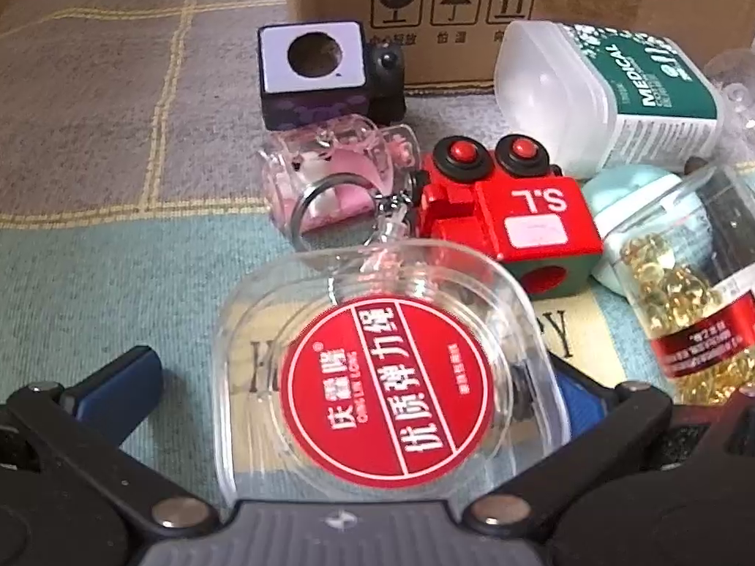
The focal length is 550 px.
Input: Counting pixel columns from the left edge, does the toy come after the middle column?
Output: yes
Input: If the toy were knocked straight sideways toward the closer of the photo's left and right edges, which edge would it head for, right or left?
Output: right
